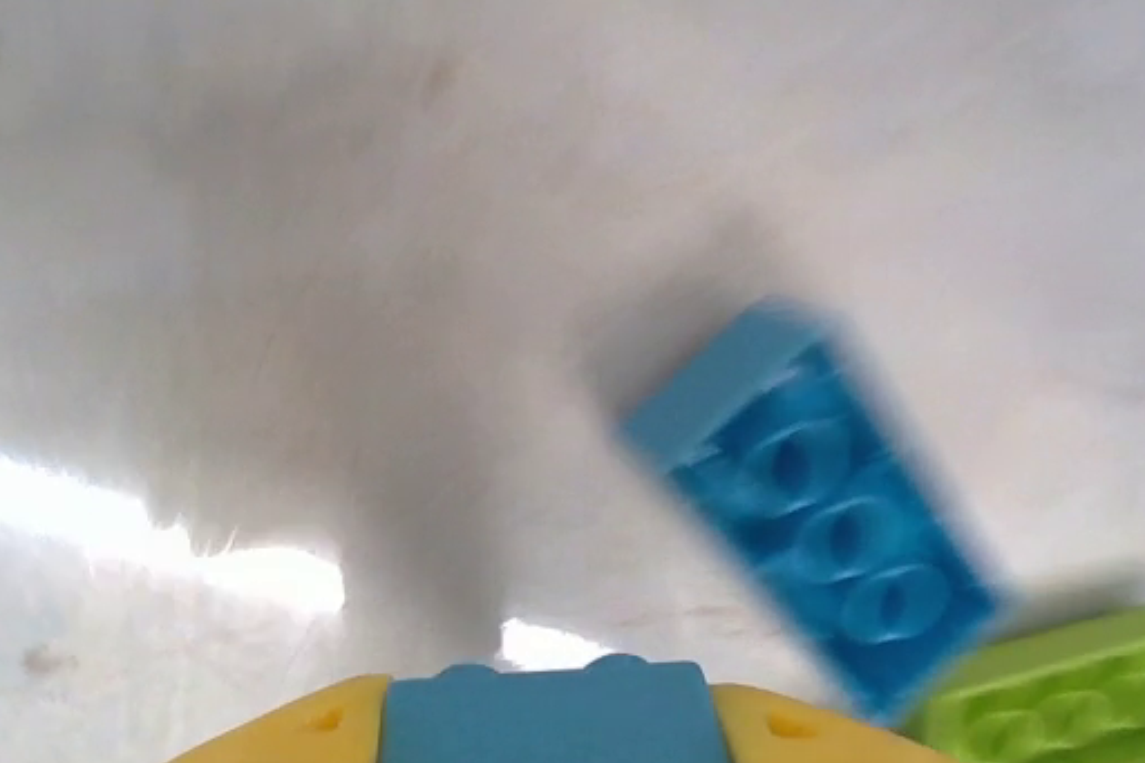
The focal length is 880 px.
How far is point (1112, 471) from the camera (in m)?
0.173
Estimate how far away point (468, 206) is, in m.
0.124
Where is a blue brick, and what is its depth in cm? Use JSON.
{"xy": [761, 432], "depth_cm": 12.1}
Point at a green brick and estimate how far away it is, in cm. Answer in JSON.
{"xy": [1070, 708], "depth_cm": 17.4}
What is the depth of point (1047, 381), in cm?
16.2
